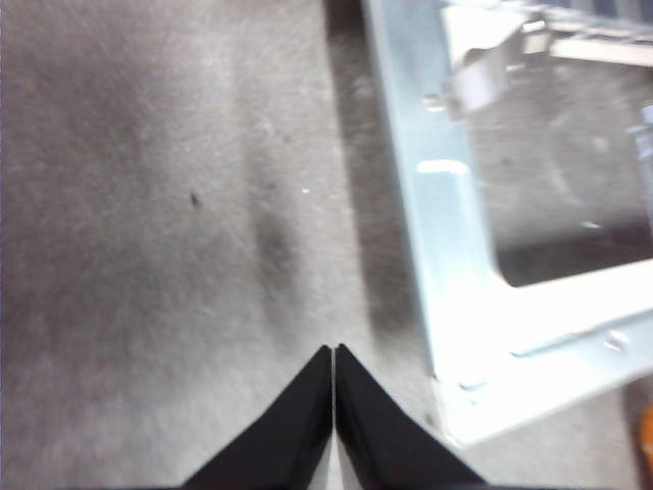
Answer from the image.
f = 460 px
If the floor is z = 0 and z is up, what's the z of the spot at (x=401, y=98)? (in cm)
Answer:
4.1
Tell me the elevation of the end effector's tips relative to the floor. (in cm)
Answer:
4.6
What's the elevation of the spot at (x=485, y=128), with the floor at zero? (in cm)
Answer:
0.0
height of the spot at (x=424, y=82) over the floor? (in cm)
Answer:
4.1
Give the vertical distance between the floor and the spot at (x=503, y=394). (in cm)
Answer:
4.4
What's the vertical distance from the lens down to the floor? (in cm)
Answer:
16.0
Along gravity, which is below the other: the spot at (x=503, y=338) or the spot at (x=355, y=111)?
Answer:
spot at (x=355, y=111)
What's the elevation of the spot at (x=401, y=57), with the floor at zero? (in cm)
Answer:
4.0
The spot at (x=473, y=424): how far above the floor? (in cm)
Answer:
4.4
